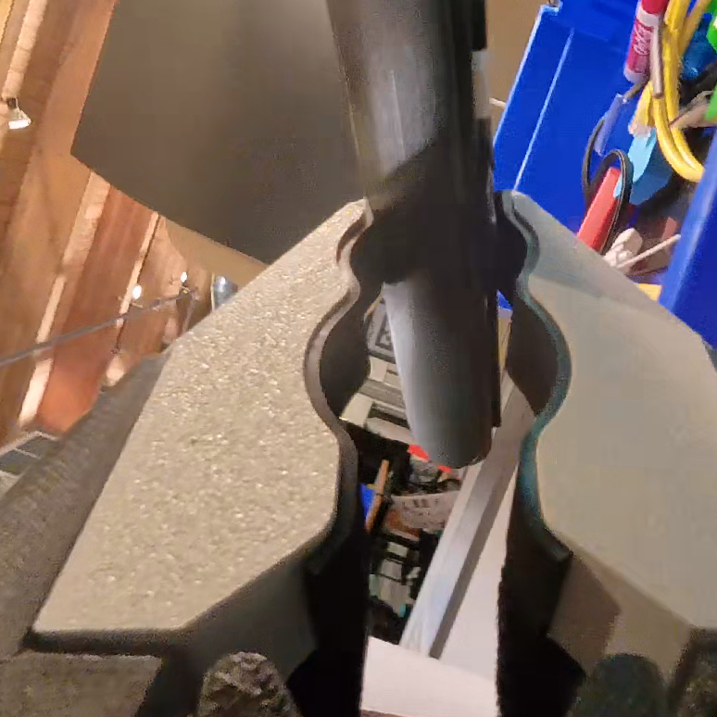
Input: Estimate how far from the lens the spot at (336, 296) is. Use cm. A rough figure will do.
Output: 10 centimetres or so.
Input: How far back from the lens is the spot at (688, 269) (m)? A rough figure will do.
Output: The spot at (688, 269) sits about 0.20 metres away.
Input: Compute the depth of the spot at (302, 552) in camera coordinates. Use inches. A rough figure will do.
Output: Its depth is about 3 inches.
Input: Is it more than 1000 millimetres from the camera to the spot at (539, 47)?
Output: Nope
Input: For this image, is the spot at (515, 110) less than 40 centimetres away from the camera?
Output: Nope
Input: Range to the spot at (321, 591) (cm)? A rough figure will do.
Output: It's about 8 centimetres away.
